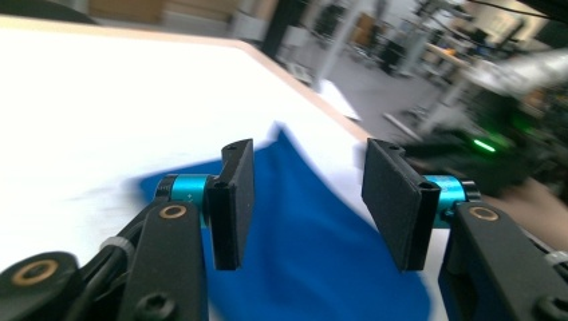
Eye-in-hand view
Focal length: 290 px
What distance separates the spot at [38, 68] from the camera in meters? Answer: 0.277m
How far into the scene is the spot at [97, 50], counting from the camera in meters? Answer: 0.345m
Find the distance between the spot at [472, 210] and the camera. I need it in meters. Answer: 0.070m
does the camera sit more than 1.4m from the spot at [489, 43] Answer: yes
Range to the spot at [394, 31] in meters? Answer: 3.963m
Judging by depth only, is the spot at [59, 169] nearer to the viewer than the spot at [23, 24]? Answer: yes
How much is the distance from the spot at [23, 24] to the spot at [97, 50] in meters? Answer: 0.073m
